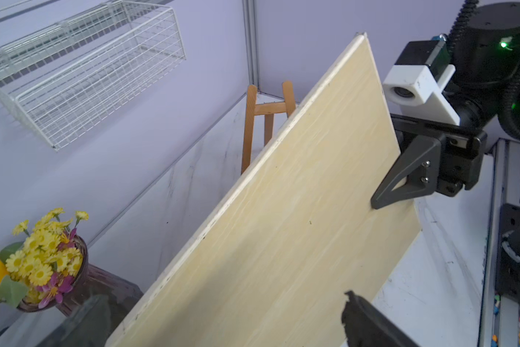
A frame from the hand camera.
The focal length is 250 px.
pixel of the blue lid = Not in frame
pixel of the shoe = No shoe in view
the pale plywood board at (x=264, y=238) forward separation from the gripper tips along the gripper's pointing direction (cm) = 8
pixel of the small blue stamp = Small blue stamp not visible
